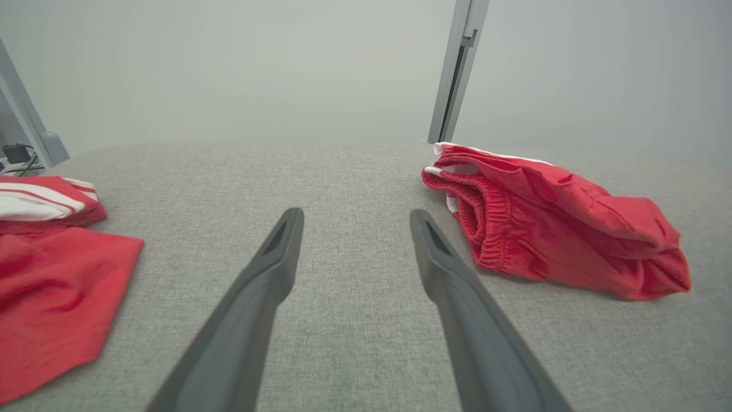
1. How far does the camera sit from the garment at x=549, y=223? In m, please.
about 0.184 metres
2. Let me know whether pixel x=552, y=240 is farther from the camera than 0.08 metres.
yes
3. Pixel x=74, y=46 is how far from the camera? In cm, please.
about 56.4 centimetres
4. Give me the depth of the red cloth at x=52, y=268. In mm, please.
about 155 millimetres
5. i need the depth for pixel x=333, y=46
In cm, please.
about 59.5 centimetres
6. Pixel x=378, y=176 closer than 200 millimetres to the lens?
no
